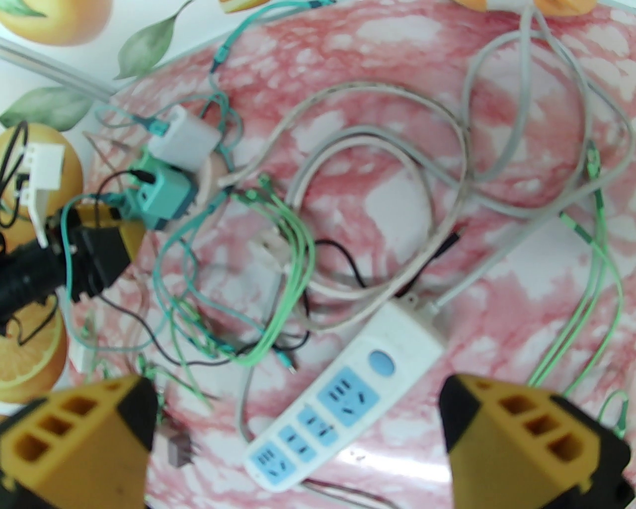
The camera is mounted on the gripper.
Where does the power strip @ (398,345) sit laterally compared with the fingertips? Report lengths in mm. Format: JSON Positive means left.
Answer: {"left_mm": -59}
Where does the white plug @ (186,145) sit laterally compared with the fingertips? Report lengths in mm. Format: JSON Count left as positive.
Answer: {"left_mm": 103}
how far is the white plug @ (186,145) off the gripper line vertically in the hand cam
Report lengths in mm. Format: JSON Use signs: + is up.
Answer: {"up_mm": 33}
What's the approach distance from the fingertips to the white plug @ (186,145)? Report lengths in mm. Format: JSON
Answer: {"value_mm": 230}
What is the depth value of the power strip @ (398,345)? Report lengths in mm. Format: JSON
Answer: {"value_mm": 189}
